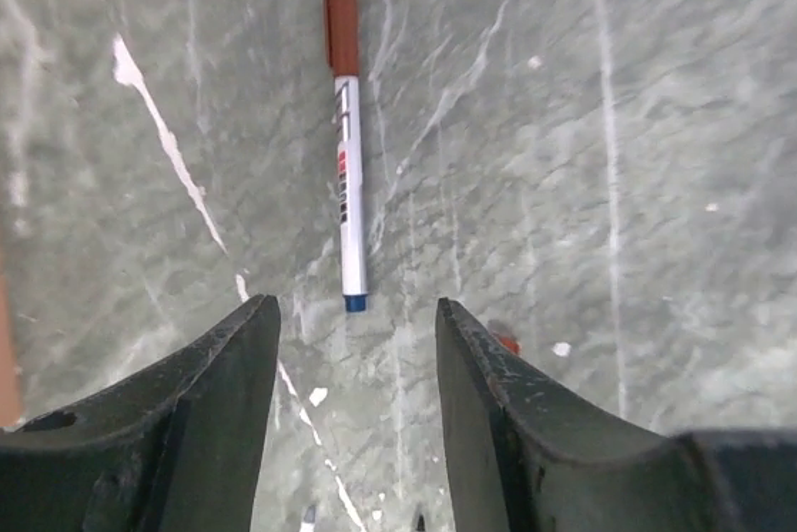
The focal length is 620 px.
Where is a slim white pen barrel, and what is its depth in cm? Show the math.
Position in the image: (345, 83)
Opposite edges: (345, 76), (356, 304)
Size in pixels = √((356 - 345)² + (304 - 76)²) = 228 px
True size ≈ 9.8 cm
Distance = focal length × true size / size in pixels = 620 × 9.8 / 228 = 26.6 cm
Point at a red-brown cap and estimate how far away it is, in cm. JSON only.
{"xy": [341, 7], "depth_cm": 26.1}
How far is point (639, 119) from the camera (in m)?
0.284
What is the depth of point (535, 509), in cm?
5.5
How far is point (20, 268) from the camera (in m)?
0.259
